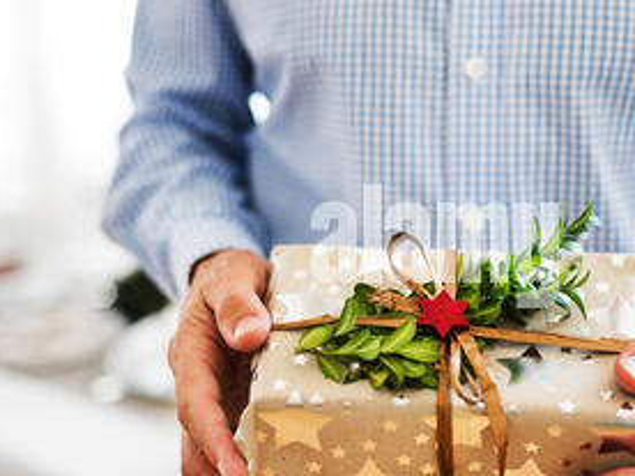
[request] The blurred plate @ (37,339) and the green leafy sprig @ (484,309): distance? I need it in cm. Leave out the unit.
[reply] 107.0
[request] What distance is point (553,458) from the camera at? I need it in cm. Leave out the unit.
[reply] 95.2
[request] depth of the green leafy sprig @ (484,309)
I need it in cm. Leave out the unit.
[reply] 97.4
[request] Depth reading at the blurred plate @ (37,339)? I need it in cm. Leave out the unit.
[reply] 187.9
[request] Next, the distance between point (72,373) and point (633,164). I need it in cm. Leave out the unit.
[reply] 96.0
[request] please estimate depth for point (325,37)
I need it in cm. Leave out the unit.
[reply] 112.2
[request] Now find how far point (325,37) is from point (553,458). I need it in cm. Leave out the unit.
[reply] 39.4
